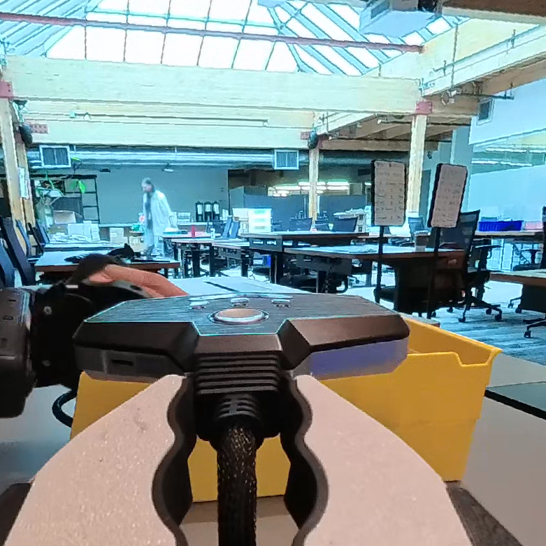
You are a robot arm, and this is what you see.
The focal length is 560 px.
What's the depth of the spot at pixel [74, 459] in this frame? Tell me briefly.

9.3 centimeters from the camera.

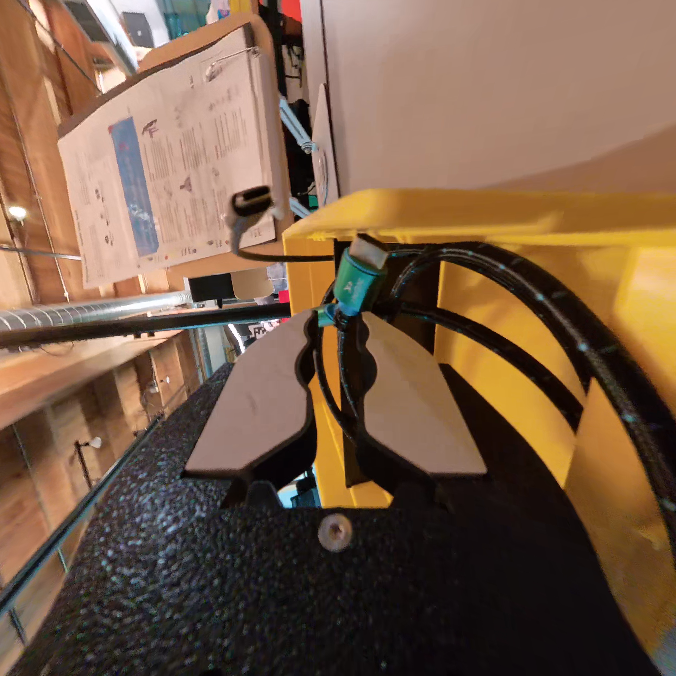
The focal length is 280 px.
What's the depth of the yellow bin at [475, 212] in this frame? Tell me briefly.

4.2 centimeters from the camera.

